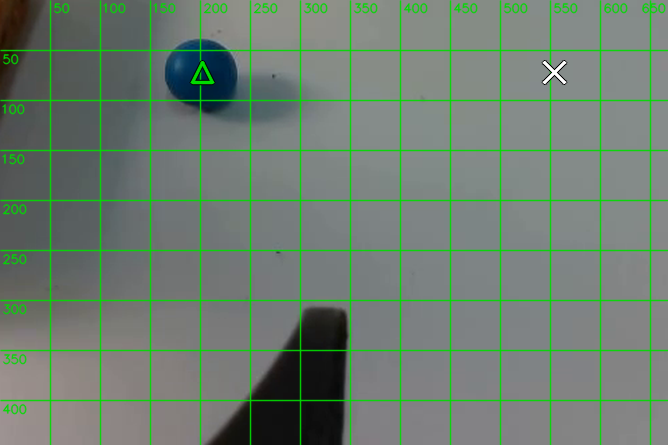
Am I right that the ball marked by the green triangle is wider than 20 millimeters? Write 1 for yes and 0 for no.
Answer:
1
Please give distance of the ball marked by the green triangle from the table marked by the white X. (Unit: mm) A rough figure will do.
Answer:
225 millimeters
